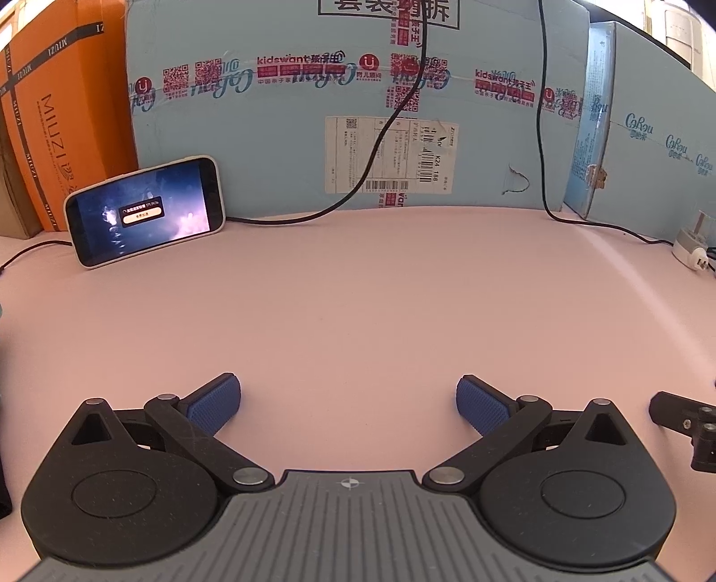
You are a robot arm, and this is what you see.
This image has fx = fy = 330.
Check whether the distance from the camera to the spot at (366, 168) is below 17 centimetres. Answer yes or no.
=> No
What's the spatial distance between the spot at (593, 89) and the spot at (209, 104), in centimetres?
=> Estimated: 43.2 centimetres.
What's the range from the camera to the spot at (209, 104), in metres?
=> Roughly 0.228 metres.
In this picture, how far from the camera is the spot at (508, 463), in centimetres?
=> Estimated at 6.0 centimetres.
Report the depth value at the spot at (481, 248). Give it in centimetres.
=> 26.4 centimetres from the camera.
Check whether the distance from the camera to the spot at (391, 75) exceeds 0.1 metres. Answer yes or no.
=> Yes
